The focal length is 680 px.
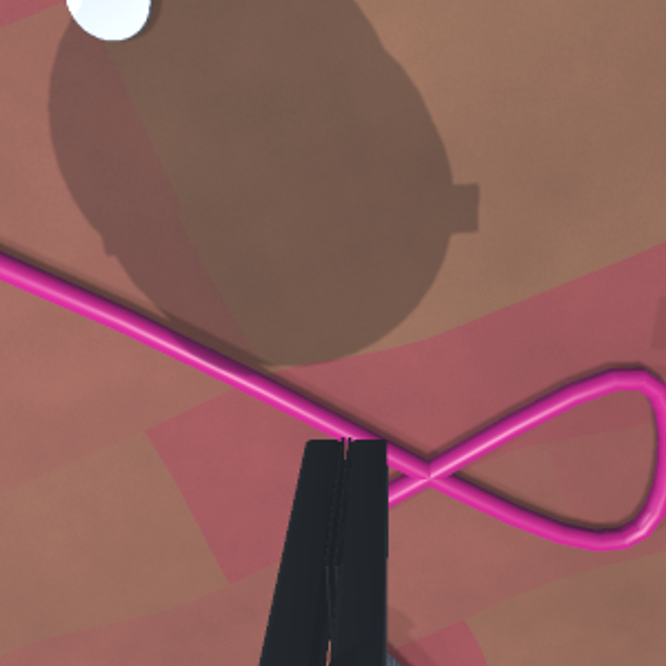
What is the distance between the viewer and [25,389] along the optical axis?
0.648ft

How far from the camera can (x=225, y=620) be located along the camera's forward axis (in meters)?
0.232

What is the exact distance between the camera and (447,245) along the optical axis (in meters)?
0.182

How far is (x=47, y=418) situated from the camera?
201 mm

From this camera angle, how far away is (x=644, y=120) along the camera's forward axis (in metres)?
0.170

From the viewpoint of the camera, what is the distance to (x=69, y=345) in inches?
7.58

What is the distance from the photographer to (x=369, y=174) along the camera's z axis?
0.175m

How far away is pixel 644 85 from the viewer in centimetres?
16.6

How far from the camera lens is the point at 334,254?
0.183 metres
